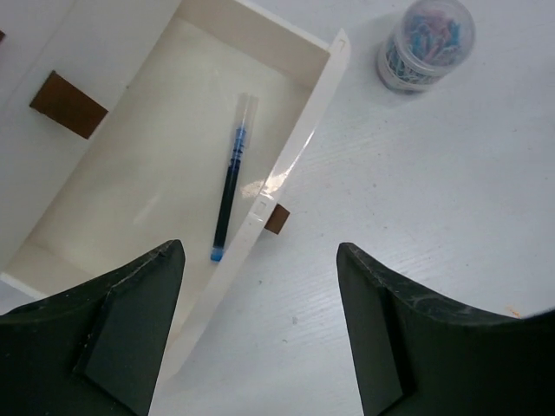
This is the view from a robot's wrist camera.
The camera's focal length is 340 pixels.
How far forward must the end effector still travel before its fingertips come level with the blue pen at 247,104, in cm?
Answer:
About 18.1cm along the axis.
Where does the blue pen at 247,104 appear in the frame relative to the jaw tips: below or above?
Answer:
The blue pen at 247,104 appears above the jaw tips in the frame.
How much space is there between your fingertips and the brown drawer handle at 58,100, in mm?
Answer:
Around 122mm, I'd say.
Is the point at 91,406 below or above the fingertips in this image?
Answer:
In the image, the point at 91,406 is below the fingertips.
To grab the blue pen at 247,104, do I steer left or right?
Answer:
The blue pen at 247,104? left.
